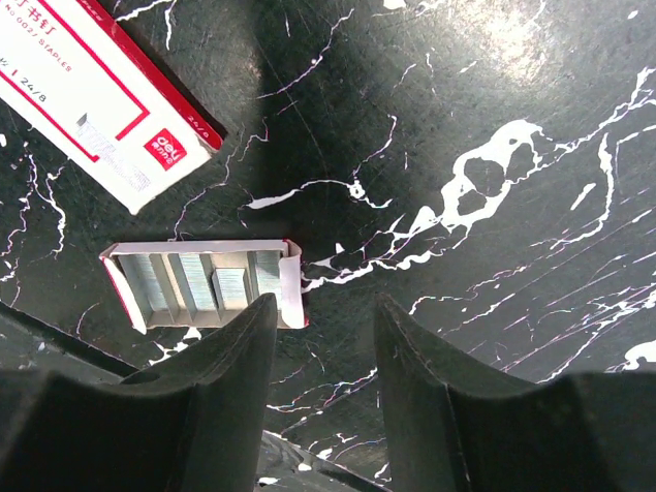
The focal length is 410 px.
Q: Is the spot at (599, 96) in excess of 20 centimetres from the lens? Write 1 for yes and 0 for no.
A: 0
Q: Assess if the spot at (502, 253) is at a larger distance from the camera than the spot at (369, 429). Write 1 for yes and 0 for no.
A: 0
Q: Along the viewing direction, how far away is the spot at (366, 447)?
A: 24.0 centimetres
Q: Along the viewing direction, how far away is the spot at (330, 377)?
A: 20.2 centimetres
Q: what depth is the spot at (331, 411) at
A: 22.0 centimetres
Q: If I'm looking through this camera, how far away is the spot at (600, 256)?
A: 15.3 centimetres
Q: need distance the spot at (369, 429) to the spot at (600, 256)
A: 14.9 centimetres
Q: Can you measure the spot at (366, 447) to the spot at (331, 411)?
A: 4.2 centimetres
